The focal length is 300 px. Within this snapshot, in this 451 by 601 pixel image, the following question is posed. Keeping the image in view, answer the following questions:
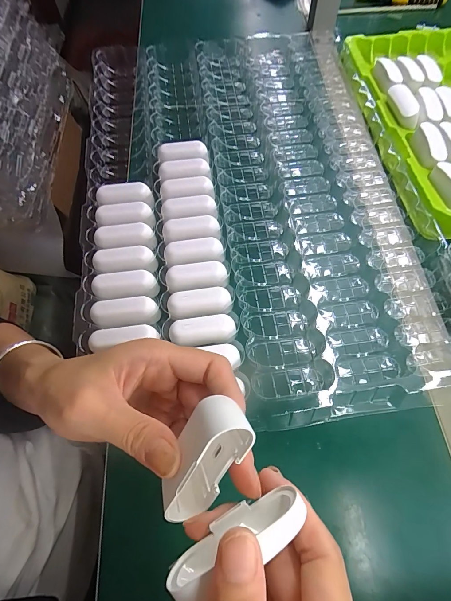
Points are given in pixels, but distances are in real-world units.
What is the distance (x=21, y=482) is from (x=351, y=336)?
34.9 cm

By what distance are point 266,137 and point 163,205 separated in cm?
19.1

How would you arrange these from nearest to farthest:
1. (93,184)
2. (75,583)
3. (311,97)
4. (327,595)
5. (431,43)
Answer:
1. (327,595)
2. (75,583)
3. (93,184)
4. (311,97)
5. (431,43)

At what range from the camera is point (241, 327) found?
28.7cm

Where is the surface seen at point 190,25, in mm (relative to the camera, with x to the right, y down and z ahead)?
(-75, -618, 761)

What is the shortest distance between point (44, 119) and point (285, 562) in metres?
1.128

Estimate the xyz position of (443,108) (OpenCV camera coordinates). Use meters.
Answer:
(0.292, -0.253, 0.420)

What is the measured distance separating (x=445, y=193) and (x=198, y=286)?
12.21 inches

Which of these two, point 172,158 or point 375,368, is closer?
point 375,368

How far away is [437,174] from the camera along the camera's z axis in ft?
1.224

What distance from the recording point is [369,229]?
0.364 meters

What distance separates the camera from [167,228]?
0.346 m

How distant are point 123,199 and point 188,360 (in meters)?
0.265

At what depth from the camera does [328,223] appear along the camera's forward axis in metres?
0.373

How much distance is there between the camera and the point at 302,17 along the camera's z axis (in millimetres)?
624

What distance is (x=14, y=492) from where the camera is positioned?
0.267 metres

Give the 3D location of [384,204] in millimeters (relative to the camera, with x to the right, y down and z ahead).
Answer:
(199, -117, 383)

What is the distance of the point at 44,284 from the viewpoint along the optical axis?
99.1 cm

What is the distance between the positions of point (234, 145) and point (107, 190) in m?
0.185

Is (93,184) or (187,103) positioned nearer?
(93,184)

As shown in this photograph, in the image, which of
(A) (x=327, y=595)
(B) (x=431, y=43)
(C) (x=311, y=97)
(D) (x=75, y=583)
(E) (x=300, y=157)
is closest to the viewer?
(A) (x=327, y=595)

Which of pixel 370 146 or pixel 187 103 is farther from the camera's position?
pixel 187 103

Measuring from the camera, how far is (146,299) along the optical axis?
303mm
